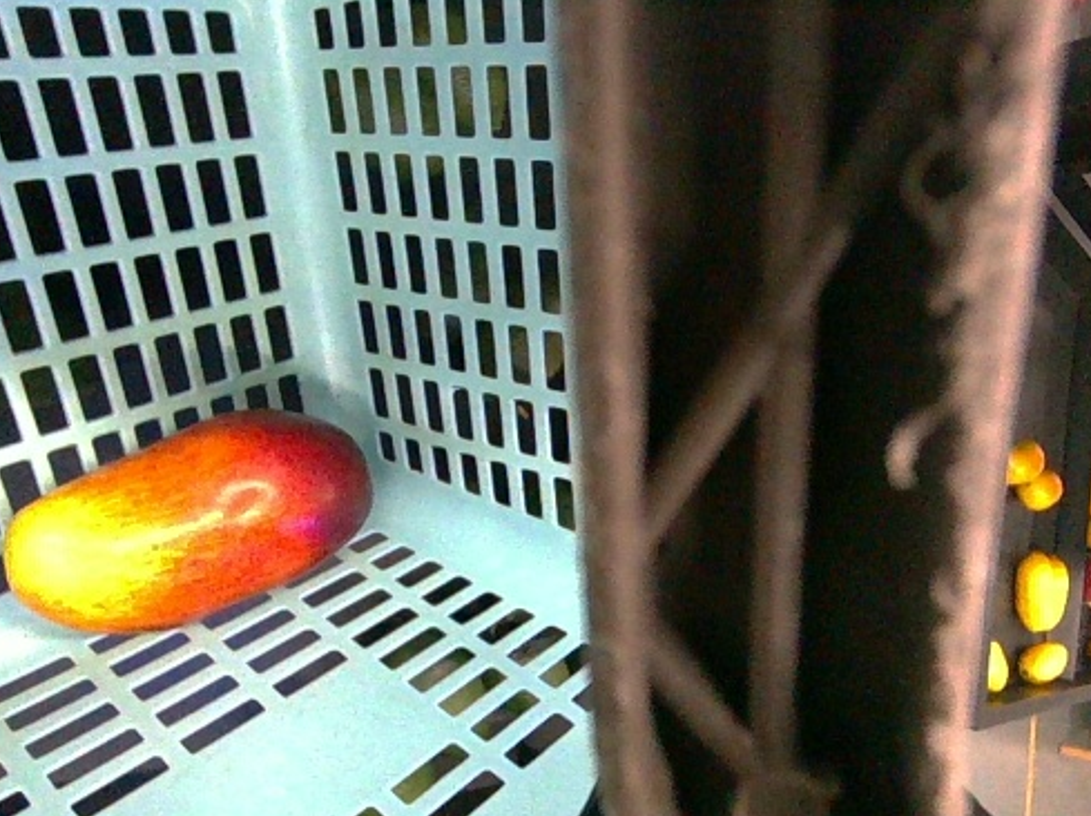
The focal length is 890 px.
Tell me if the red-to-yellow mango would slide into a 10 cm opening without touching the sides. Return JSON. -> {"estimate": true}
